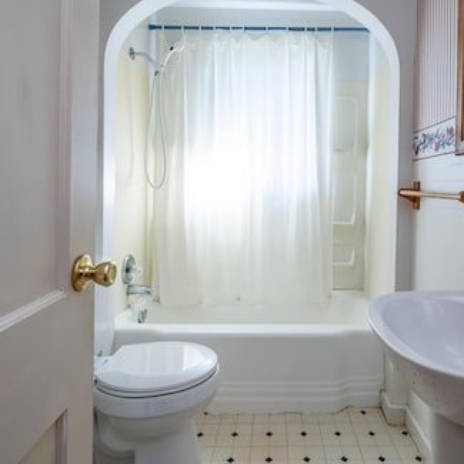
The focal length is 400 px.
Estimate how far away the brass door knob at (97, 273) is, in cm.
66.7
